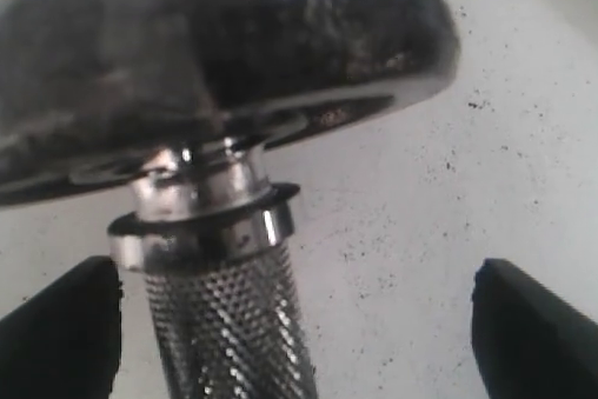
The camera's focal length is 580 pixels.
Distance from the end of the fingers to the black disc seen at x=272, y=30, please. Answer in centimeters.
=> 7.7 centimeters
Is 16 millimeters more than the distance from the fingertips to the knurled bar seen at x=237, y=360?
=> no
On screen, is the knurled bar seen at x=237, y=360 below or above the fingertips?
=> below
